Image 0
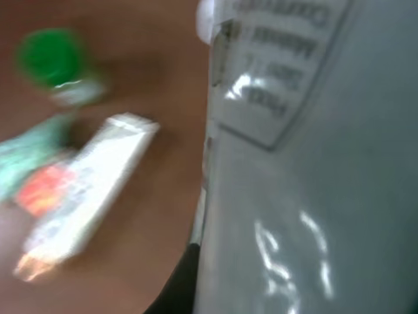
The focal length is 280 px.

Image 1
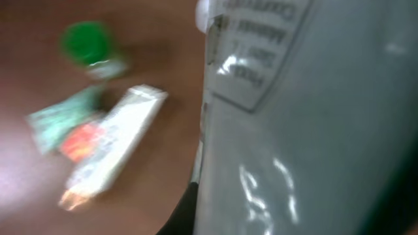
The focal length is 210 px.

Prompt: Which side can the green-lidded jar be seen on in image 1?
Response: left

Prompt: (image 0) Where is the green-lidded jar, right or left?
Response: left

